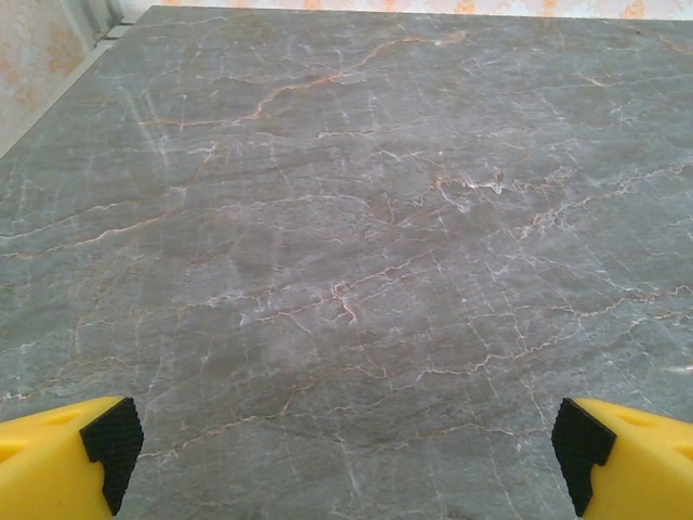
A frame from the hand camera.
distance camera to point column 458, row 248:
20.7 centimetres
est. distance point column 681, row 366 to point column 653, row 329:
1.7 centimetres
point column 454, row 340 z distance from camera:
17.8 centimetres
measured depth of point column 192, row 16:
37.8 centimetres
